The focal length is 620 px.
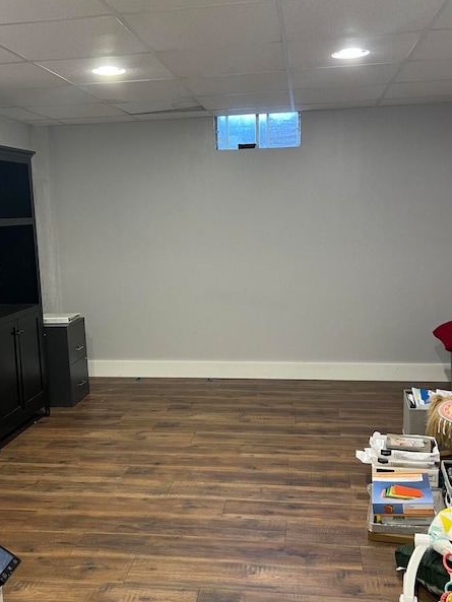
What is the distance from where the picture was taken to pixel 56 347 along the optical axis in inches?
199

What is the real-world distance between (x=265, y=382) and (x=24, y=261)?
2408 mm

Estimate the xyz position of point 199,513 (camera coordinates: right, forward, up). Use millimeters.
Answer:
(-142, 3299, -1135)

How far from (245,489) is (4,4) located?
8.89 feet

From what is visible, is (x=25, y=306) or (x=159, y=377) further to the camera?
(x=159, y=377)

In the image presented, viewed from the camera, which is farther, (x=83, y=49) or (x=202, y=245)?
(x=202, y=245)

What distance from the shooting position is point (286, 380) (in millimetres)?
5820

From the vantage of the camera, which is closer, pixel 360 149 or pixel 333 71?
pixel 333 71

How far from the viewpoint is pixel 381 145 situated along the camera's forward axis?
5515 millimetres

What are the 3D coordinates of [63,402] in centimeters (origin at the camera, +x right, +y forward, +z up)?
(-136, 511, -85)

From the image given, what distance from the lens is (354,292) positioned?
18.8 feet

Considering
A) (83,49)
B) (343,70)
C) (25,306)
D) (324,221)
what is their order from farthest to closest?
1. (324,221)
2. (25,306)
3. (343,70)
4. (83,49)

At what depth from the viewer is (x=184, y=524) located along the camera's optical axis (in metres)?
3.18

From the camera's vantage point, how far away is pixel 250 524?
3175 mm

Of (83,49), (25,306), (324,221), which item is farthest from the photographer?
(324,221)

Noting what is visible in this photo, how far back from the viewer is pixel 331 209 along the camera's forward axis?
5.65m

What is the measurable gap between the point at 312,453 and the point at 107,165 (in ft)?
10.9

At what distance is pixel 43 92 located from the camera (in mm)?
4229

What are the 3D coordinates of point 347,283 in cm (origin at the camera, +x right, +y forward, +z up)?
(110, 571, 15)

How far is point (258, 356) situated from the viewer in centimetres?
593

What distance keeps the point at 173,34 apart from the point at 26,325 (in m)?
2.53

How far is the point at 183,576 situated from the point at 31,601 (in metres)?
0.65

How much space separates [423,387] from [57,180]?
12.6 feet
